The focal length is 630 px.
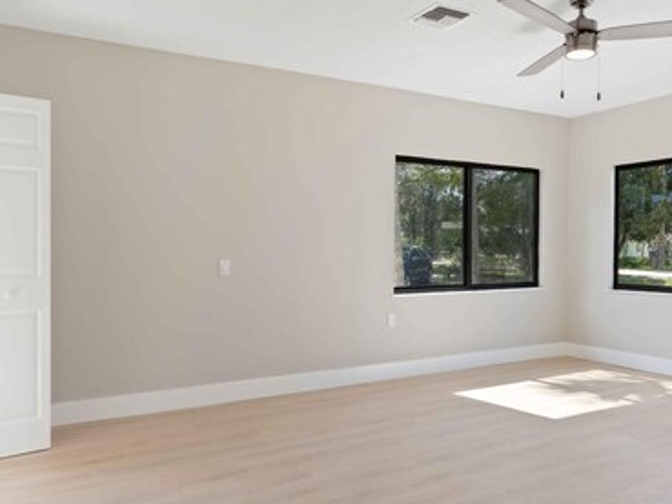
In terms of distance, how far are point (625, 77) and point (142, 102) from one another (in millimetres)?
3874

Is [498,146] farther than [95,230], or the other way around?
[498,146]

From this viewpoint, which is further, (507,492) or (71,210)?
(71,210)

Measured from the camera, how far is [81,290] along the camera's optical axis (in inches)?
176

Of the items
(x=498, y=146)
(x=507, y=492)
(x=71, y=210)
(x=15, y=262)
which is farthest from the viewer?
(x=498, y=146)

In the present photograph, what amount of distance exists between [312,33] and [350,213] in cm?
167

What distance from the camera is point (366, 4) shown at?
384 cm

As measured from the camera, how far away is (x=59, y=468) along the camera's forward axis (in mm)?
3517

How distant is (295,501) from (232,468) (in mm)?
597

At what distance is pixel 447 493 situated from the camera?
3.02 meters

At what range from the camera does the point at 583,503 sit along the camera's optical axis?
288 centimetres

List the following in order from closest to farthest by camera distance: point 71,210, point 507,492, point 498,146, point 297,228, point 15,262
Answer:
point 507,492, point 15,262, point 71,210, point 297,228, point 498,146

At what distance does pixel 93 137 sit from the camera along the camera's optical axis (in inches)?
178

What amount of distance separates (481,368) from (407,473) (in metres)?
3.00

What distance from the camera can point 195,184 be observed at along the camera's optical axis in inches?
192

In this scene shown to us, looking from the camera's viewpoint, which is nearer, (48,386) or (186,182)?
(48,386)

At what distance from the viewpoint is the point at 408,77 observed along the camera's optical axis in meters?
5.39

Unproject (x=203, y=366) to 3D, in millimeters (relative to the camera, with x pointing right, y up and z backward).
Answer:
(-1008, -882, -4866)

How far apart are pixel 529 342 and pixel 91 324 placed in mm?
4318

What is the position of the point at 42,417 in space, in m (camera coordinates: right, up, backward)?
(-1.74, -0.99, -3.85)

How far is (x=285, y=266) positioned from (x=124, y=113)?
65.0 inches

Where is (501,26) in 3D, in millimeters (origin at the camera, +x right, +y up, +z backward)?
(1088, 1472, -4094)

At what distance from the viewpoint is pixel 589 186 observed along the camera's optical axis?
659 cm
